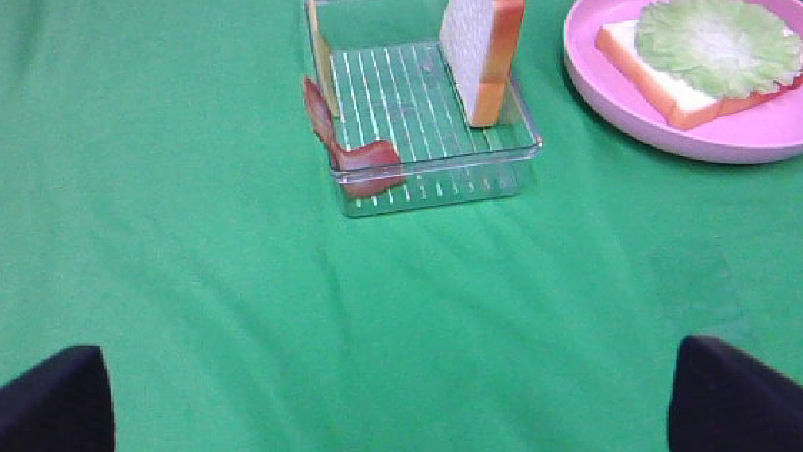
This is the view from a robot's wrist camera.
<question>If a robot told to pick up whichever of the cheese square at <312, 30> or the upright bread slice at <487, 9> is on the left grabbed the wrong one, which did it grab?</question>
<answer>the upright bread slice</answer>
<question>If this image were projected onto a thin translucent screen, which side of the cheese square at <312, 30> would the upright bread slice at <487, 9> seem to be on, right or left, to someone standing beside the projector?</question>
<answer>right</answer>
